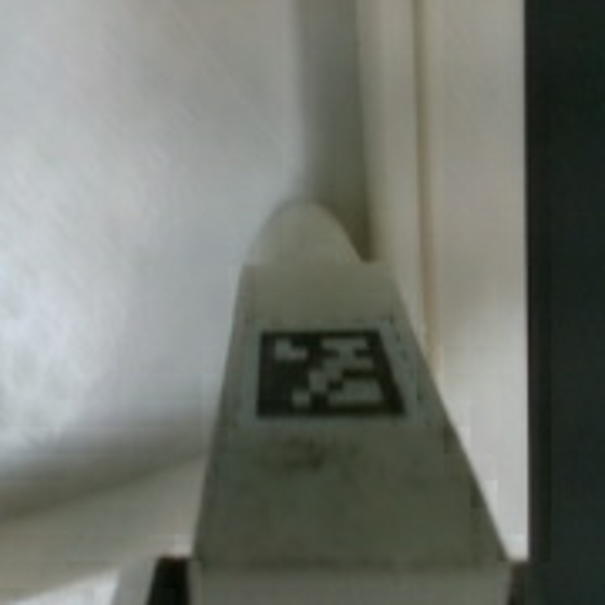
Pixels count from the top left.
the point at [250, 82] z-depth (millimeters) = 133
the point at [428, 25] range from camera (millimeters) = 109
excess range of the point at [556, 394] relative to the point at [206, 8] (millimeters) = 28
the point at [206, 8] to the point at [247, 388] straight line (millimeters) = 72
camera range to the point at [146, 226] (millimeters) = 137
the point at [267, 72] observed depth (millimeters) = 133
measured depth of the point at [247, 388] (millimeters) = 77
